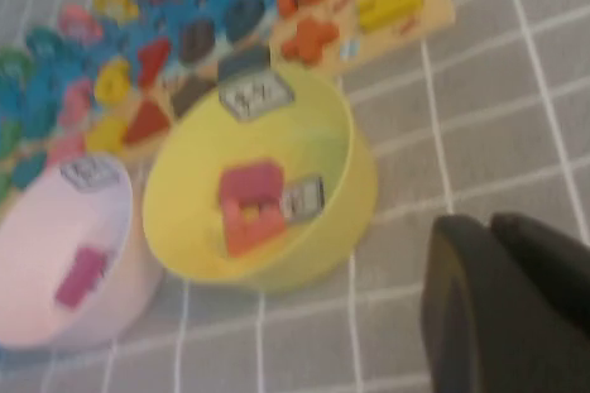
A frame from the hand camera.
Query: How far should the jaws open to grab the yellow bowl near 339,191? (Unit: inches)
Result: 4.6
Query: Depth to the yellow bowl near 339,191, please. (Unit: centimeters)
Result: 31.1
